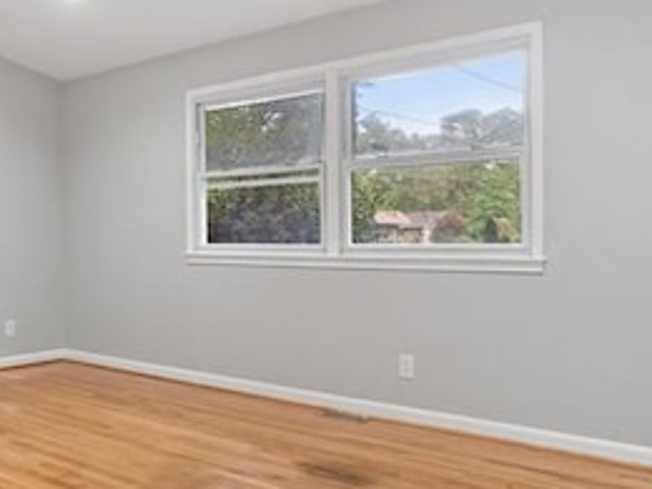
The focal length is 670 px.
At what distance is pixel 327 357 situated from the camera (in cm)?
452

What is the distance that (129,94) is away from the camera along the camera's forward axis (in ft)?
17.9

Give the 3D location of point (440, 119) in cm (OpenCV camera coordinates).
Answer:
(62, -75, 423)

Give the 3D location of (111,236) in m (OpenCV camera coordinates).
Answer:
(-1.87, -0.06, 5.56)

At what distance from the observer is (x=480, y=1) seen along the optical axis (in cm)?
402

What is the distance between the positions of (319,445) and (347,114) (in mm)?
2116

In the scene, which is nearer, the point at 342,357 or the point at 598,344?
the point at 598,344

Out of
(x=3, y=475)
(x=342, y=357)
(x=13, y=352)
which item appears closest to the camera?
(x=3, y=475)

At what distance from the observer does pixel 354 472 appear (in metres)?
3.29

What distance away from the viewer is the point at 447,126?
421cm

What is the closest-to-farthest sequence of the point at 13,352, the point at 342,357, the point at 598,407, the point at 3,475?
the point at 3,475 < the point at 598,407 < the point at 342,357 < the point at 13,352

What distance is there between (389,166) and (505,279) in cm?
99

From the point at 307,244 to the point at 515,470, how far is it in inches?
76.0

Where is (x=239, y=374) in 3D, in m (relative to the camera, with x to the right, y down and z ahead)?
(-0.66, 0.95, 4.88)

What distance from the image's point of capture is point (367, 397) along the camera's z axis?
4.37m

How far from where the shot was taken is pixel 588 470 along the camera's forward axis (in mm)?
3534

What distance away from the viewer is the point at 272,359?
4.74m

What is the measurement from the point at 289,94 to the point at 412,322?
1795mm

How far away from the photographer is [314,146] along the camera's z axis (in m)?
4.71

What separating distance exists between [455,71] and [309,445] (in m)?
2.30

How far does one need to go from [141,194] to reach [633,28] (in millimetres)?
3499

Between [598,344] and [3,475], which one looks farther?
[598,344]

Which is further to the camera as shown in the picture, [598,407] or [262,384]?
[262,384]
